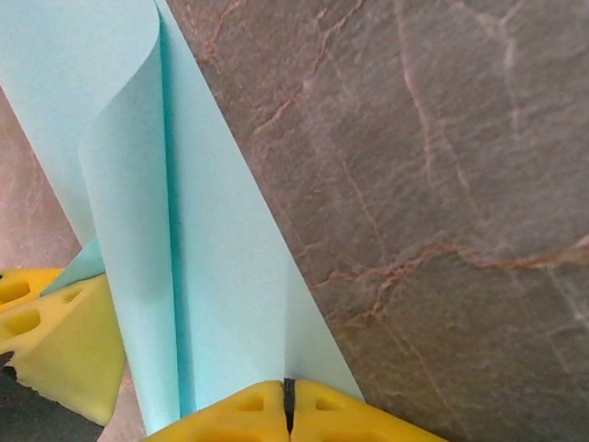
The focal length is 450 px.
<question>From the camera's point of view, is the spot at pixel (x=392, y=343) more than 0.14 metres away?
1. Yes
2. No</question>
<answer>2. No</answer>
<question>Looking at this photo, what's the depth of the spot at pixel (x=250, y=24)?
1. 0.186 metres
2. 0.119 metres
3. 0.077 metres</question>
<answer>3. 0.077 metres</answer>
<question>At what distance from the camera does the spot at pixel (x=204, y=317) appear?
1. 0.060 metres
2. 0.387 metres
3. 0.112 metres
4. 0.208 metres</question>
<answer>3. 0.112 metres</answer>
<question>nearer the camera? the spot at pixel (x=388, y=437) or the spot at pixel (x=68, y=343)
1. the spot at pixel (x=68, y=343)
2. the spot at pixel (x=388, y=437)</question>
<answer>2. the spot at pixel (x=388, y=437)</answer>
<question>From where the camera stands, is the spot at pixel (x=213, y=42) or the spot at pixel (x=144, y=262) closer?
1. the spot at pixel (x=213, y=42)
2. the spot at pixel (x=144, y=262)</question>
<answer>1. the spot at pixel (x=213, y=42)</answer>
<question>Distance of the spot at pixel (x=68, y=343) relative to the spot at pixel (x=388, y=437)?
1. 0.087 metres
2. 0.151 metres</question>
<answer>1. 0.087 metres</answer>
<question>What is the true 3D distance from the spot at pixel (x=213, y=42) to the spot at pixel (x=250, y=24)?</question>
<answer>0.011 metres</answer>
